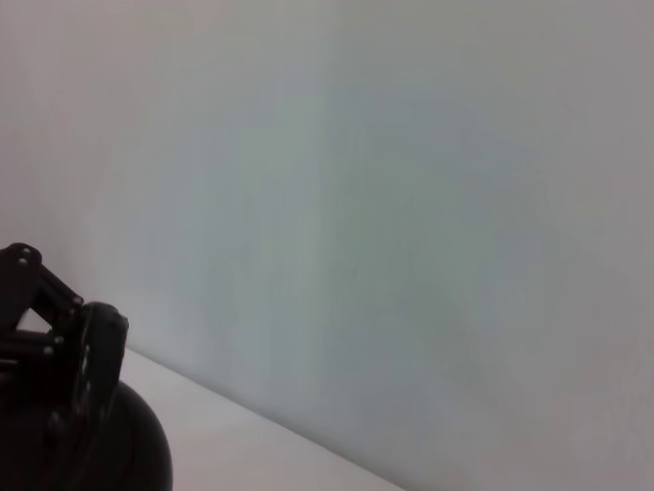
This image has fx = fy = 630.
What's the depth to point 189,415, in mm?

approx. 588 millimeters

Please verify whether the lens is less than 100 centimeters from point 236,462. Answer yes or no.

yes

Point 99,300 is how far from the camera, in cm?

approx. 76.9 centimeters

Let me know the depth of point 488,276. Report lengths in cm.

approx. 41.0 centimeters

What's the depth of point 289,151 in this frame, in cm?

approx. 50.7 centimeters

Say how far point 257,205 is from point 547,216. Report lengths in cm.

approx. 25.6 centimeters

